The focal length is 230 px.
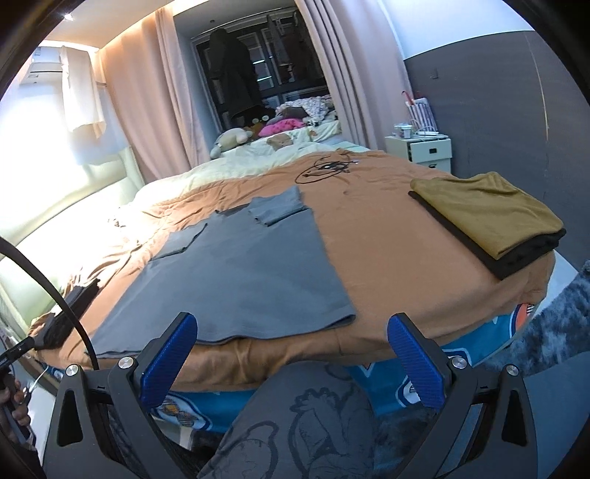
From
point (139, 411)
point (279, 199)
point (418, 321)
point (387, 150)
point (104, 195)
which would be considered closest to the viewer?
point (139, 411)

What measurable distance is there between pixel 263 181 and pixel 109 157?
1487 mm

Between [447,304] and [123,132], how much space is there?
228.3 centimetres

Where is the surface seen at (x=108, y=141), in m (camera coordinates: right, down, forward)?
(-1.480, -0.868, 1.276)

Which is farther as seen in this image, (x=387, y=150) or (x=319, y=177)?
(x=387, y=150)

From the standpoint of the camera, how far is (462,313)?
252 millimetres

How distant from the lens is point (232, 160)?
1.454 meters

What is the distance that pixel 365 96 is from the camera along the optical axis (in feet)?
4.920

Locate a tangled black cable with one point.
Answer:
[326, 168]

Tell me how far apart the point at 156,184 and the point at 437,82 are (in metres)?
2.297

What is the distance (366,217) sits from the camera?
495 millimetres

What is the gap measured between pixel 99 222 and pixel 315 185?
54.46 inches

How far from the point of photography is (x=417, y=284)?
29.5cm

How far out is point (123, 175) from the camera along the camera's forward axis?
4.894 ft

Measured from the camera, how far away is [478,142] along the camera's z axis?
3.772 ft

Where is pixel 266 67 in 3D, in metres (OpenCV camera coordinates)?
(-0.320, -2.102, 2.079)

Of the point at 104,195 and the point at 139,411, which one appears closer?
the point at 139,411

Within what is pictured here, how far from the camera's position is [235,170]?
1.244 meters
